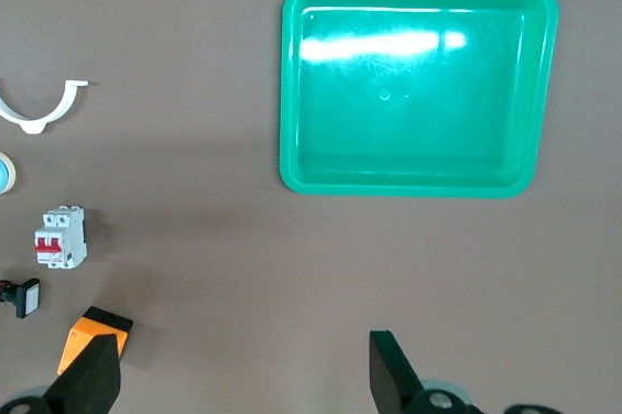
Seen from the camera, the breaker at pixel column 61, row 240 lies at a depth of 55.0 centimeters.
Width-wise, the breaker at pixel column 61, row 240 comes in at 6.3 centimeters.
